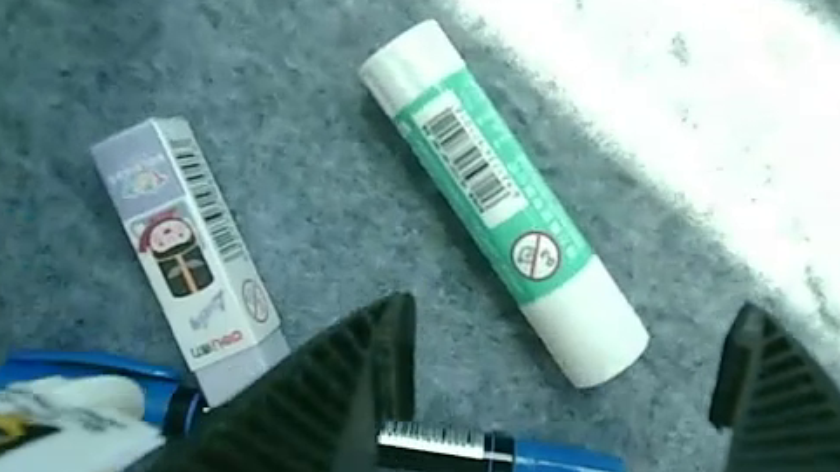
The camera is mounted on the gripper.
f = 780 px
[request] Find the distance between the blue pen near [495, 458] and the camera. Measure in metres. Leave out the unit.
[reply] 0.170
[request] Depth to the green-and-white glue stick near [506, 201], please. Measure in metres. Leave out the unit.
[reply] 0.157
[request] For my lab report, what is the width of the green-and-white glue stick near [506, 201]? Measure in metres. Leave out the unit.
[reply] 0.019
[request] how long the green-and-white glue stick near [506, 201] in real life
Measure in metres. Leave out the unit.
[reply] 0.082
[request] What's the depth of the small boxed eraser near [189, 244] in this frame? Measure in metres. Leave out the unit.
[reply] 0.160
